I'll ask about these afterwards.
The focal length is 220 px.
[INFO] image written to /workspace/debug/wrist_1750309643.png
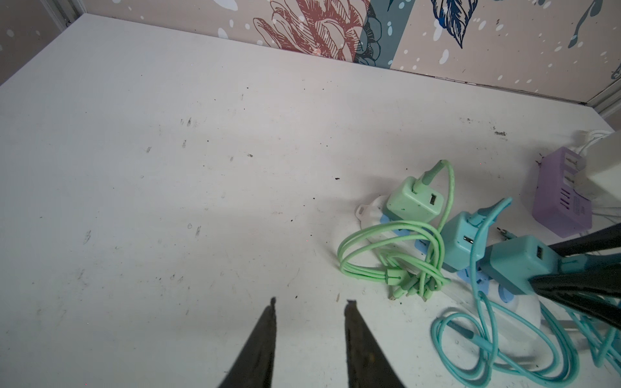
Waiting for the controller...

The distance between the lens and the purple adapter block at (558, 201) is 30.1 cm.
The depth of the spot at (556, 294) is 16.9 cm.
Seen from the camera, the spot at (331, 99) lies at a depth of 37.8 cm.
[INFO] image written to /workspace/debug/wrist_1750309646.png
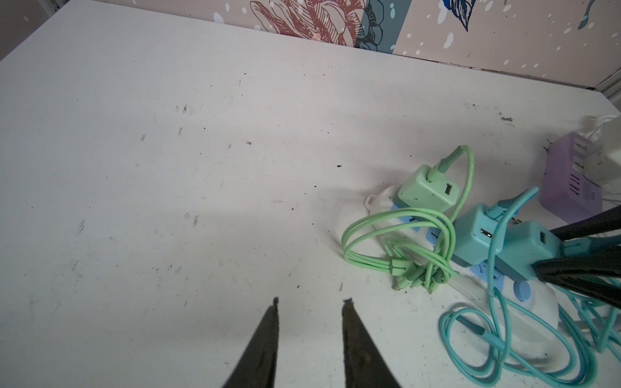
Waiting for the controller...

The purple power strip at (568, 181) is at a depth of 29.5 cm.
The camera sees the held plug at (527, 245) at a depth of 17.5 cm.
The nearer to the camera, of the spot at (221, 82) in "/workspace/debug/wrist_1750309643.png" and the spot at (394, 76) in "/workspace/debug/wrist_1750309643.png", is the spot at (221, 82) in "/workspace/debug/wrist_1750309643.png".
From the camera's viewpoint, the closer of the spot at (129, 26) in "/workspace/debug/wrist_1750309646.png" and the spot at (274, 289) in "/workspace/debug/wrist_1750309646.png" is the spot at (274, 289) in "/workspace/debug/wrist_1750309646.png".
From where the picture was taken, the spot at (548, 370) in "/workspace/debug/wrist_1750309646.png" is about 20.8 cm away.
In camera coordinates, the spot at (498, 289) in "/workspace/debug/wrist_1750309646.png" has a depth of 20.5 cm.
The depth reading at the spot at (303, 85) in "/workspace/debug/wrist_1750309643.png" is 38.4 cm.
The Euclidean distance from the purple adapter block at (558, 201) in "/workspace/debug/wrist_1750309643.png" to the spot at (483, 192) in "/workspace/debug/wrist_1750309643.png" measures 8.8 cm.
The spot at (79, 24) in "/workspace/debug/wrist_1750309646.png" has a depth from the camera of 33.7 cm.
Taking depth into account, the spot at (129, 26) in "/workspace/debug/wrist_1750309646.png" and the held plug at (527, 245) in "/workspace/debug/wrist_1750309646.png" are 57.9 cm apart.
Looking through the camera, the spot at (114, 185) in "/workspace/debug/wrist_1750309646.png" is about 22.5 cm away.
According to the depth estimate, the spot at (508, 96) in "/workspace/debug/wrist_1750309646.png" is 44.0 cm from the camera.
